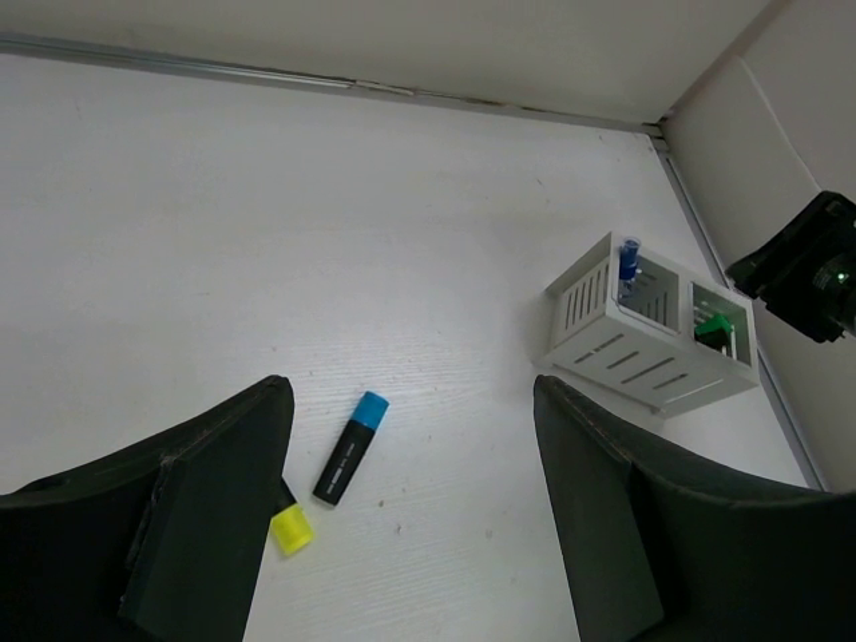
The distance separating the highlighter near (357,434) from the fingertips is 33.3cm.
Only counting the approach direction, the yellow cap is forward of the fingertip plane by 5.5cm.
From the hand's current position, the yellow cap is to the left.
